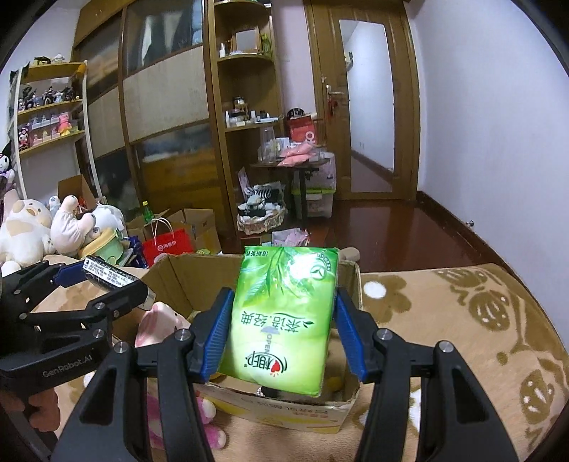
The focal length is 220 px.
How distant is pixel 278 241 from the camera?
113.7 centimetres

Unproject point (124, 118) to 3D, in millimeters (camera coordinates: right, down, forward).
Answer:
(-1079, -802, 1034)

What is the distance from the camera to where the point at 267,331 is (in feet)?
0.30

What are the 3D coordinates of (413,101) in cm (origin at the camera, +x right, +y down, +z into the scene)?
(111.4, -115.4, 136.2)

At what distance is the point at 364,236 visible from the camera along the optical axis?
1378mm

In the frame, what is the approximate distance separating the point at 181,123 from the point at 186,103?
12.8cm

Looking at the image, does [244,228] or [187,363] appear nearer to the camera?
[187,363]

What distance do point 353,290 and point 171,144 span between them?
145.8 cm

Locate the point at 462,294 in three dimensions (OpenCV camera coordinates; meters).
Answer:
(0.287, 0.093, 0.256)

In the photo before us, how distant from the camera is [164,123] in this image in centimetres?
107.2

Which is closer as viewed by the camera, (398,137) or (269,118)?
(269,118)

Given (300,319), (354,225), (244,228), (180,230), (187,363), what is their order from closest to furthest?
1. (187,363)
2. (300,319)
3. (180,230)
4. (244,228)
5. (354,225)

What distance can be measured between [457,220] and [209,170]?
5.690 feet

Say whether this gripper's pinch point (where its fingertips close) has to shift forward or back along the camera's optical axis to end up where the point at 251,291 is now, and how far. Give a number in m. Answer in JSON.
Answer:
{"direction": "back", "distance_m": 0.024}

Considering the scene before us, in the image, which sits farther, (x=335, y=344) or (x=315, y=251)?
(x=335, y=344)

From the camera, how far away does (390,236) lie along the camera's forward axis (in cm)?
135.0

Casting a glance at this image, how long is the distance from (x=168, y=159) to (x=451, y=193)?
205.2cm

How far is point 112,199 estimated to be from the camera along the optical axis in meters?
1.45

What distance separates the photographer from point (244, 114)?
1194 millimetres

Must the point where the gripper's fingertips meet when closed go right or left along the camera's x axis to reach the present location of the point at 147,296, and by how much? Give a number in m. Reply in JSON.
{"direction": "left", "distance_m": 0.106}

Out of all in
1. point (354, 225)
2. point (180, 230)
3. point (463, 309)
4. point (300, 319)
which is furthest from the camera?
point (354, 225)

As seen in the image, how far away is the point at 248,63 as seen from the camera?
3.328 feet

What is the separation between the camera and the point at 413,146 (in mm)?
1562

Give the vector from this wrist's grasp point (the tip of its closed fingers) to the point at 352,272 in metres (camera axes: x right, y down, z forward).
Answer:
(0.068, -0.001, 0.082)

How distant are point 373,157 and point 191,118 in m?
1.47

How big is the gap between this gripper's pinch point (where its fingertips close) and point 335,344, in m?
0.16

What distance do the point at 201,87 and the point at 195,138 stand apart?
1.113 ft
